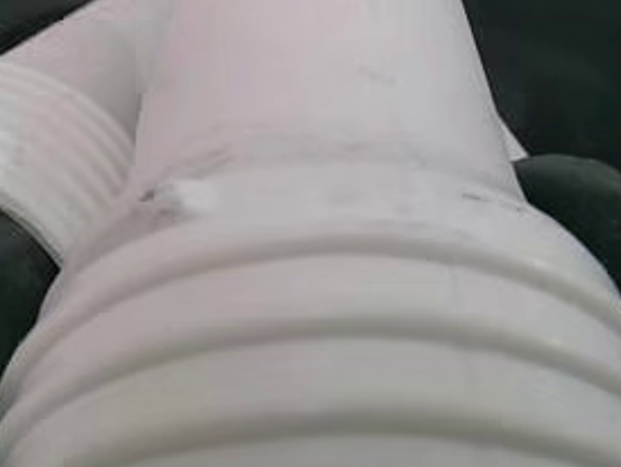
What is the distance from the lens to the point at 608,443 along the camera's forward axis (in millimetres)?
65

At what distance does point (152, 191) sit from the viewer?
6.5 centimetres

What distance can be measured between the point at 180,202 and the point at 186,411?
0.045 ft

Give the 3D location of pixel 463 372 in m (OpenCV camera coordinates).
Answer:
(0.010, 0.009, 0.064)

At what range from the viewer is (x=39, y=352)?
0.06 metres

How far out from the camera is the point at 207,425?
0.200 feet

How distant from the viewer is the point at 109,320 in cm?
6.3

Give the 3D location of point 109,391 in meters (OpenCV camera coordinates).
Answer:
(-0.014, 0.011, 0.063)

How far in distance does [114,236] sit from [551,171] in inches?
1.53

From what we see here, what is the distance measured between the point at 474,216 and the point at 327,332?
0.043ft

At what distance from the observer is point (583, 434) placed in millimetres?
65

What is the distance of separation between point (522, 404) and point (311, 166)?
0.02 m

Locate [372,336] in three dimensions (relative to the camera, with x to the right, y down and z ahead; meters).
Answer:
(0.004, 0.007, 0.064)

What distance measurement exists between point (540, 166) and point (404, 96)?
0.63 inches

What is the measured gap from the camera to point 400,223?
0.07 m

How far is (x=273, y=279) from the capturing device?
6.4 centimetres

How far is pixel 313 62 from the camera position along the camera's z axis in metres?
0.07

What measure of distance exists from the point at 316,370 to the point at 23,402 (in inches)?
0.79
